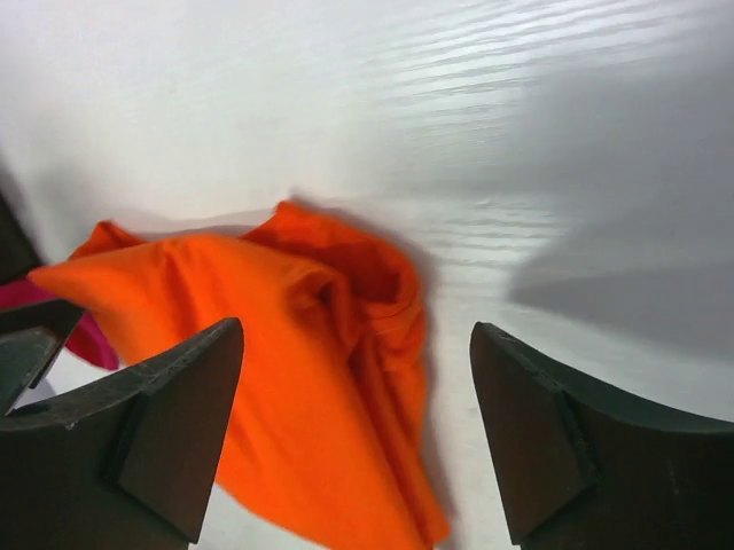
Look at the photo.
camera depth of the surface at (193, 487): 4 in
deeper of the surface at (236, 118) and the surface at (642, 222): the surface at (236, 118)
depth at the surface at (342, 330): 7 in
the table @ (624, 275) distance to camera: 5 in
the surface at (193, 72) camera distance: 8 in
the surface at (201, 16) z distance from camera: 7 in
